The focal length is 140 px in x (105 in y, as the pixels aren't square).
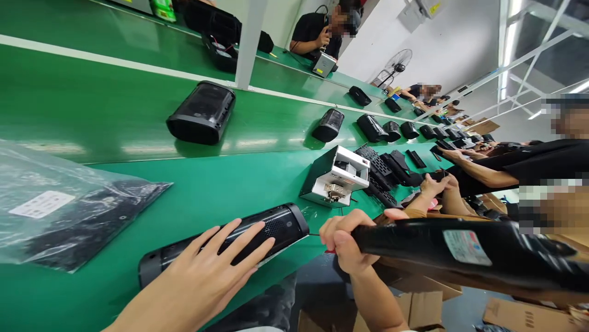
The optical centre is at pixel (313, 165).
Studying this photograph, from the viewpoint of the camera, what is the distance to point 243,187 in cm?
35.5

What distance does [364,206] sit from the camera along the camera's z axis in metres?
0.539

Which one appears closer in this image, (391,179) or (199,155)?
(199,155)

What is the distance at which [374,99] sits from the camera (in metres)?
1.946

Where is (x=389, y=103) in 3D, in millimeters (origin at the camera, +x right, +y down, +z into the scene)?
(886, -961, 1693)

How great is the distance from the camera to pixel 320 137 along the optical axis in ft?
2.029

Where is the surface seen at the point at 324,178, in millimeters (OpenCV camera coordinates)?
(30, 46, 398)

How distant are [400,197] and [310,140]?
0.604m

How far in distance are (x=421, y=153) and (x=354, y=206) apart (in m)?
1.122

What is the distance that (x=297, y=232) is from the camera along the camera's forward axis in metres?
0.278

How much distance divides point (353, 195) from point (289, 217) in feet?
1.077

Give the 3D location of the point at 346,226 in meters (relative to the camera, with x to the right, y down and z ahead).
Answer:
(0.038, 0.094, 0.170)

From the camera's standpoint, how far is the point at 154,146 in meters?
0.336

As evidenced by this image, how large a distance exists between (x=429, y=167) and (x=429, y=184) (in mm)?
700

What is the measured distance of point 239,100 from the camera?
1.792 feet

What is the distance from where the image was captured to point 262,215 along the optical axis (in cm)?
27.6

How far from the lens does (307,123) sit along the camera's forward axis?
2.353 feet

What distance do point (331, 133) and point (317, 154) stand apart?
0.128 meters

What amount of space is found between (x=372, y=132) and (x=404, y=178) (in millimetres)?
425
